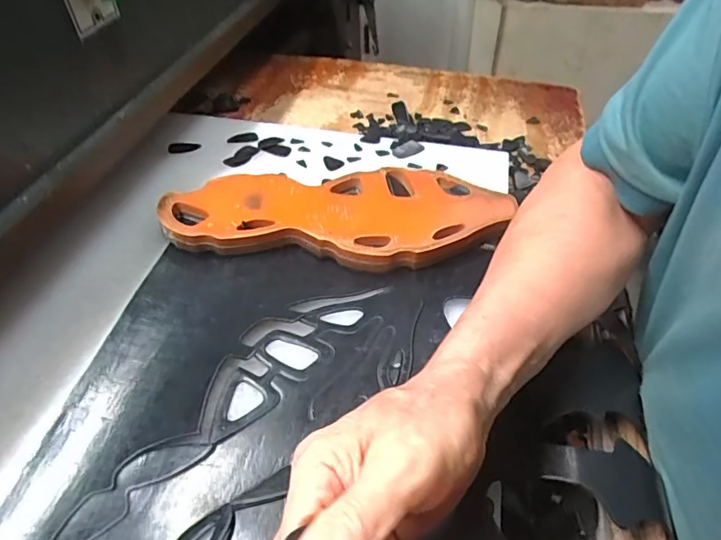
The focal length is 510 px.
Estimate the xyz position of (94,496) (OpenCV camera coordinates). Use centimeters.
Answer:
(-16.1, 13.7, 30.6)

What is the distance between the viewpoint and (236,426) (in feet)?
1.11

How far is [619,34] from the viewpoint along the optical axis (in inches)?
62.65

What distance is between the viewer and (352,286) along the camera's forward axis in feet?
1.42

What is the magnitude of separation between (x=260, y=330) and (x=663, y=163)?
0.972ft

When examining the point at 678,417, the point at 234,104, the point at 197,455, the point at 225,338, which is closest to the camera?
the point at 678,417

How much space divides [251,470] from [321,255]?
198mm

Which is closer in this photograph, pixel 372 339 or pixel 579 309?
pixel 579 309

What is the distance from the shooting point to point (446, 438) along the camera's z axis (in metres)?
0.20

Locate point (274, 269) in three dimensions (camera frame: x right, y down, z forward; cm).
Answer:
(-7.5, 0.0, 44.0)

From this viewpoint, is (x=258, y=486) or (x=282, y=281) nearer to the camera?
(x=258, y=486)

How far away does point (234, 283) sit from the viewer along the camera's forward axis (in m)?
0.43

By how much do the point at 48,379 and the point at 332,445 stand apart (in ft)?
0.89

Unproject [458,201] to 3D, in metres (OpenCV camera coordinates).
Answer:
(0.093, -0.065, 0.477)

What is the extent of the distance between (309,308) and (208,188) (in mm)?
166

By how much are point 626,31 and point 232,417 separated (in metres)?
1.78

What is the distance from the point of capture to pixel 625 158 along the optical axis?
30.9cm

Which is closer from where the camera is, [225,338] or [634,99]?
[634,99]

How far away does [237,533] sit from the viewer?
28.9cm

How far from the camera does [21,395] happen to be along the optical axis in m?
0.36

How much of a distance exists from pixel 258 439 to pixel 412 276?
0.621 feet

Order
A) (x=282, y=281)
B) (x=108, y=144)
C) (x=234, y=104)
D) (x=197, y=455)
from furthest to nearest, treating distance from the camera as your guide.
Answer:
(x=234, y=104) > (x=108, y=144) > (x=282, y=281) > (x=197, y=455)

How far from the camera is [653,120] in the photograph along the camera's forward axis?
11.86 inches
